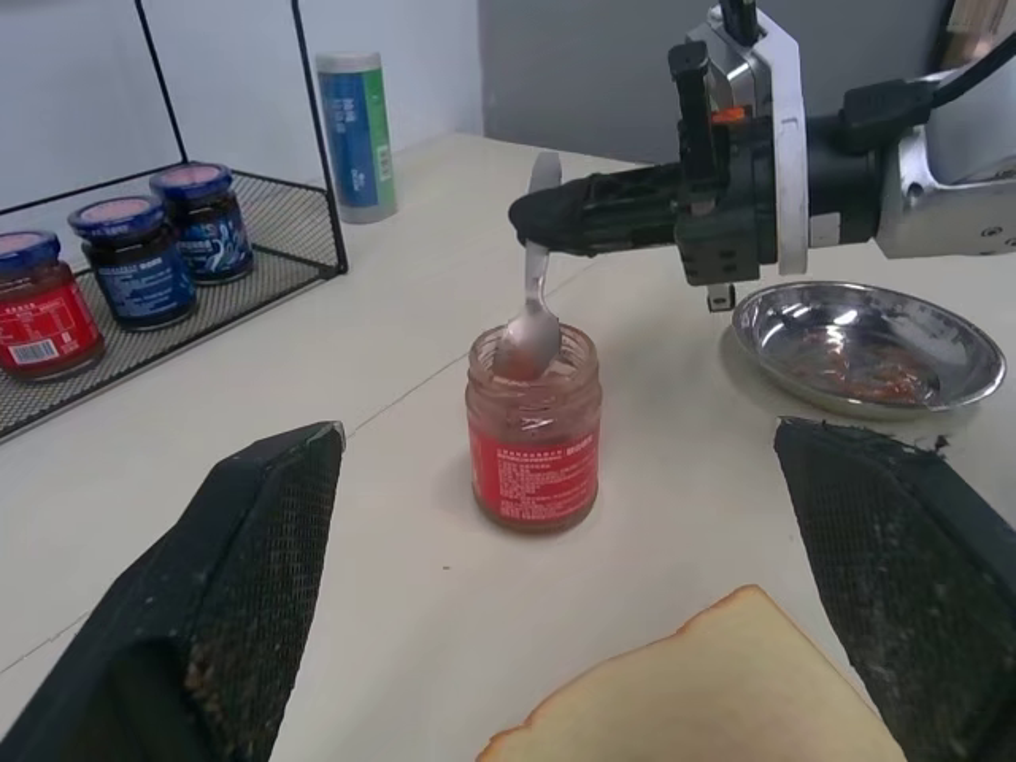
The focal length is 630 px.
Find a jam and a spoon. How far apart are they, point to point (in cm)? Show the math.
Jam: pixel (51, 340), depth ≈ 36.7 cm
Spoon: pixel (527, 348), depth ≈ 25.0 cm
Difference across the image ≈ 28.0 cm
Depth difference = 36.7 - 25.0 = 11.7 cm
Distance = sqrt(difference across the image^2 + depth difference^2) = sqrt(28.0^2 + 11.7^2) = 30.3 cm
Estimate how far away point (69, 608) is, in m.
0.25
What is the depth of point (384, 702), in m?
0.21
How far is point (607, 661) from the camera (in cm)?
21.4
